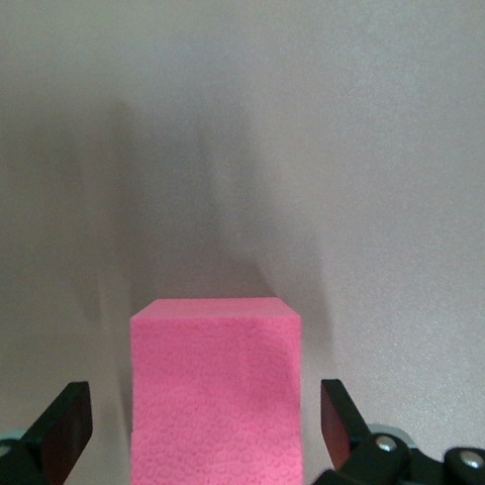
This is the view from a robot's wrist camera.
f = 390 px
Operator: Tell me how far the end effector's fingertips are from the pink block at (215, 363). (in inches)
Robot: Roughly 1.4 inches.
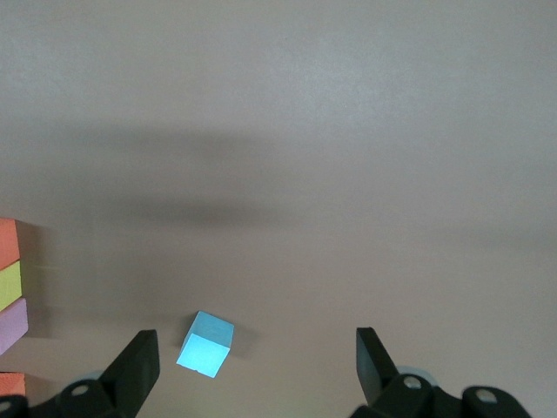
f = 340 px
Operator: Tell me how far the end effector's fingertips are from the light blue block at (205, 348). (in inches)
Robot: Roughly 14.3 inches.
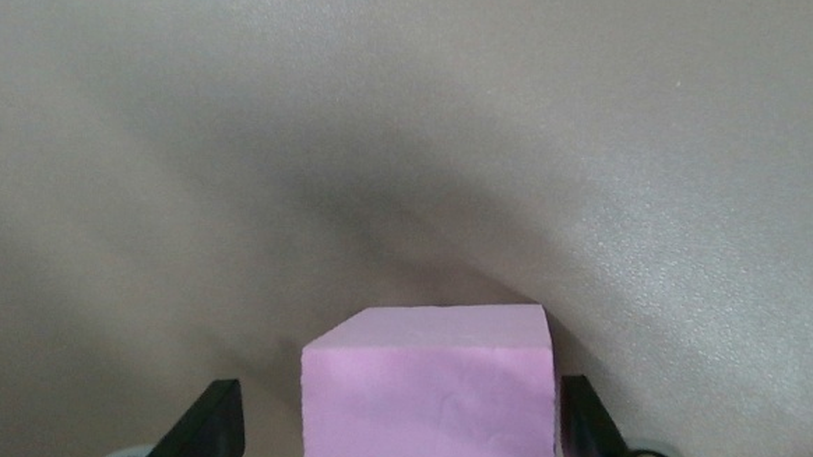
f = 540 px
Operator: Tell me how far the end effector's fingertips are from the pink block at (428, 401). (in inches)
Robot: Roughly 1.7 inches.
